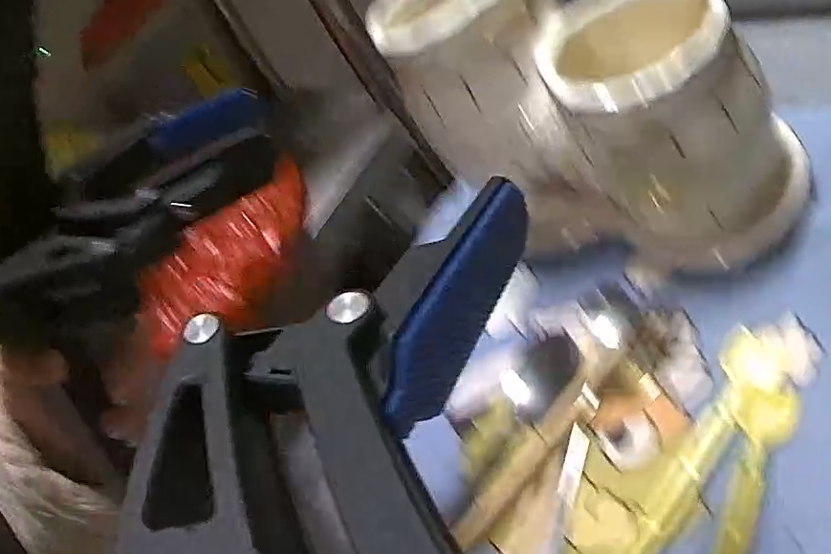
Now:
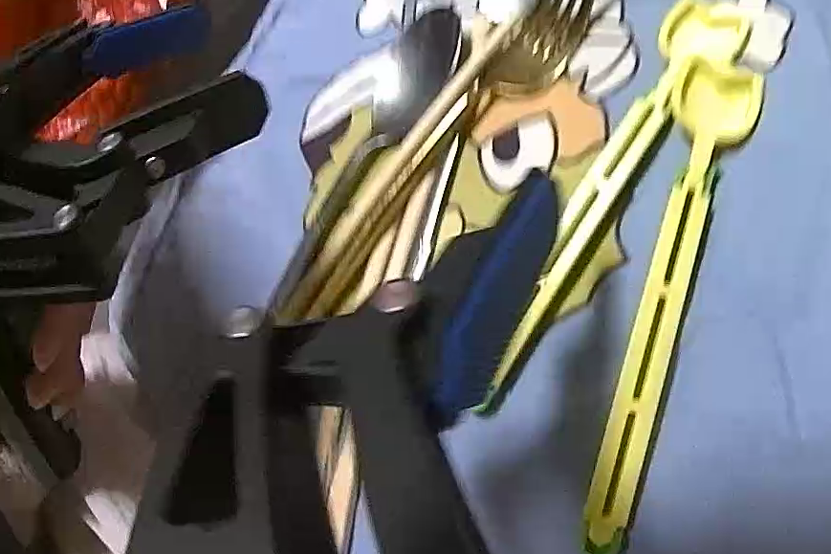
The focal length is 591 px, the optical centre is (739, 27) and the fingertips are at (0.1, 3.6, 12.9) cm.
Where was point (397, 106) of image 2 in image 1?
[531, 405]
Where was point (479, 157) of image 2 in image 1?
[598, 441]
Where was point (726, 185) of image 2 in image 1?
[776, 468]
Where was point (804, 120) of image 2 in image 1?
[829, 423]
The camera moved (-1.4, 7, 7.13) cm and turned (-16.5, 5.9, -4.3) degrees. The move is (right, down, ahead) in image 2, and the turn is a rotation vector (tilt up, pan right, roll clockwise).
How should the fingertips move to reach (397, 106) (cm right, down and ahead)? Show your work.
In image 1: (531, 405)
Lens distortion: too large to triangulate
Estimated depth ≈ 17.6 cm
Right of the camera ≈ -11.7 cm
Down from the camera ≈ 2.7 cm
Offset = (right, down, depth) − fingertips = (-11.7, 2.7, 17.6) − (0.1, 3.6, 12.9) = (-11.8, -0.9, 4.7) cm
Would the fingertips close on that exact spot? no
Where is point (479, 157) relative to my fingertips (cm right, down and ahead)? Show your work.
In image 1: (598, 441)
Lens distortion: too large to triangulate
Estimated depth ≈ 16.4 cm
Right of the camera ≈ -7.9 cm
Down from the camera ≈ 3.9 cm
Offset = (right, down, depth) − fingertips = (-7.9, 3.9, 16.4) − (0.1, 3.6, 12.9) = (-8.0, 0.3, 3.5) cm
Would the fingertips close on that exact spot? no
